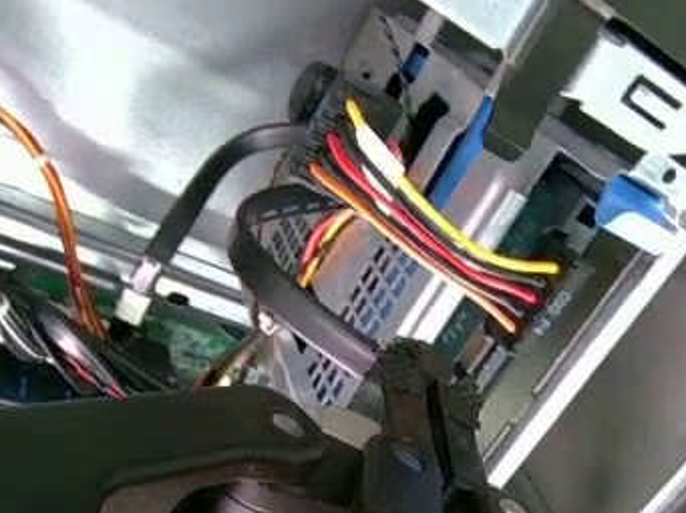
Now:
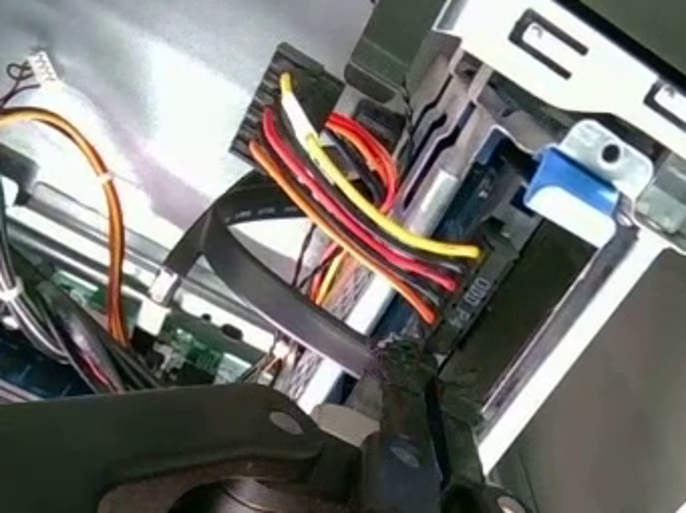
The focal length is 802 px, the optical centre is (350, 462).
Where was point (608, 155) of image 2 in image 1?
[667, 178]
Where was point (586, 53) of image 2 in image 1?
[679, 108]
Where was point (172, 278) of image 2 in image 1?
[154, 268]
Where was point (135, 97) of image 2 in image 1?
[55, 64]
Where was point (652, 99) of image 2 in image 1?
out of view
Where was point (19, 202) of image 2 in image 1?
out of view
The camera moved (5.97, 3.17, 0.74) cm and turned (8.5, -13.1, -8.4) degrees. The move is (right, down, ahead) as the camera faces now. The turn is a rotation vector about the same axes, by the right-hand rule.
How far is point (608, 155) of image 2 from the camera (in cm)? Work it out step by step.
In image 1: (667, 178)
Lens distortion: small
Without the rotation = (667, 178) rotated by (-8.5, 13.1, 8.4) degrees = (921, 345)
Disparity in x = 921 − 608 = 313 px
Pixels from centre = 921 − 350 = 571 px
Depth = (focal length × move right − pixels from centre × move ahead) / disparity = (802 × 5.97 − 571 × 0.74) / 313 = (4787.94 − 422.54) / 313 = 4365.4 / 313 = 13.9 cm
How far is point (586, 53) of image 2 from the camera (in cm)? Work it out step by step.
In image 1: (679, 108)
Lens distortion: small
Without the rotation = (679, 108) rotated by (-8.5, 13.1, 8.4) degrees = (941, 274)
Disparity in x = 941 − 586 = 355 px
Pixels from centre = 941 − 350 = 591 px
Depth = (focal length × move right − pixels from centre × move ahead) / disparity = (802 × 5.97 − 591 × 0.74) / 355 = (4787.94 − 437.34) / 355 = 4350.6 / 355 = 12.3 cm
